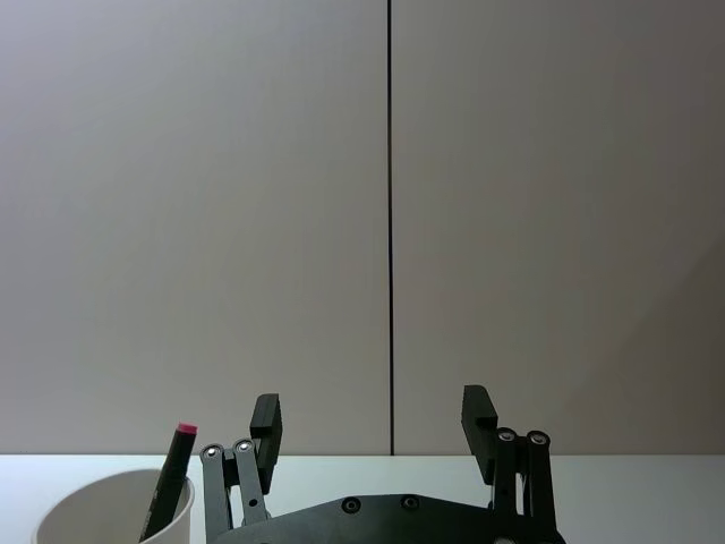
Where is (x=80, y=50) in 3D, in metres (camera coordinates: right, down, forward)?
(-0.298, -0.238, 0.473)

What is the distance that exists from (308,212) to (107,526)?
329 mm

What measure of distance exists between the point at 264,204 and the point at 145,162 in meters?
0.14

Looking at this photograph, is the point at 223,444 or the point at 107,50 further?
the point at 223,444

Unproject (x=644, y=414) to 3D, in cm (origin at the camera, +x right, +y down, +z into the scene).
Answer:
(32.8, 16.4, 50.9)

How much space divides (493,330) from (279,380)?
255 millimetres

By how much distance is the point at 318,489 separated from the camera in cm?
47.3

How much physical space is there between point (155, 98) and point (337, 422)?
1.375ft

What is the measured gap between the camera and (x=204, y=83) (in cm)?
47.7

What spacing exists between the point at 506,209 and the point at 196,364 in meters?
0.40

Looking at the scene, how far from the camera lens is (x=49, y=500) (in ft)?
1.50

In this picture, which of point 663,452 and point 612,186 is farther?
point 663,452

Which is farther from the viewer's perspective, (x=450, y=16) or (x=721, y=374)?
(x=721, y=374)

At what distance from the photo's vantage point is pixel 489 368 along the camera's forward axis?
511 mm

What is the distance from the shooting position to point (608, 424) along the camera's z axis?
0.51m

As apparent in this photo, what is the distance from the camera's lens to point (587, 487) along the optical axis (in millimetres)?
468

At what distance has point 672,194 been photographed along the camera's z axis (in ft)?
1.53

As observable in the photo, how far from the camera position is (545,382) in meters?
0.51

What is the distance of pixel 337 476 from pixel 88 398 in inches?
12.43

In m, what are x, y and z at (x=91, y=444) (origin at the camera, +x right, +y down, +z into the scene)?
(-0.330, 0.212, 0.544)

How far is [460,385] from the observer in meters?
0.52
